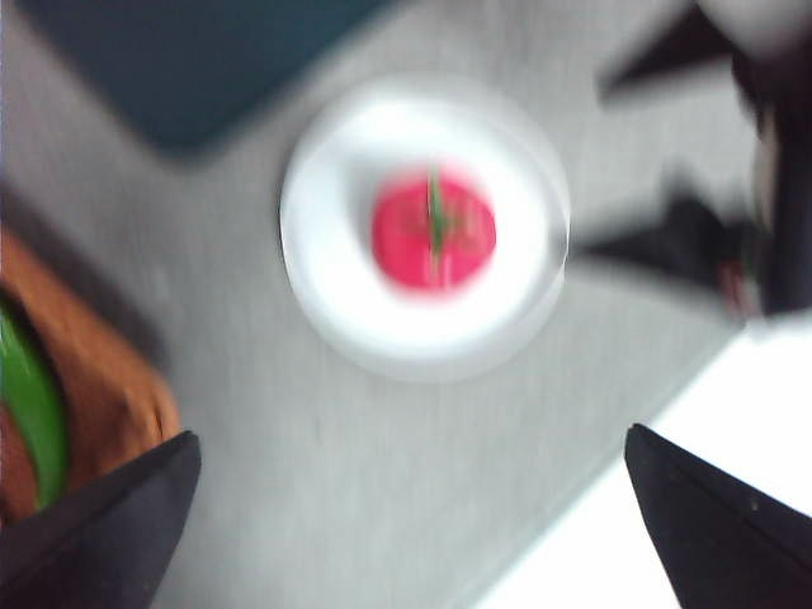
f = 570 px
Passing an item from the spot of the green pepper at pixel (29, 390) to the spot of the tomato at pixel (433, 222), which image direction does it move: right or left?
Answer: right
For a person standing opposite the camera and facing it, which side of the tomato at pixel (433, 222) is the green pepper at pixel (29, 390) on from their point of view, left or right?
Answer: right
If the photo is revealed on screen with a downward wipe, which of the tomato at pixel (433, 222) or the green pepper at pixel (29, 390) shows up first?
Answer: the tomato
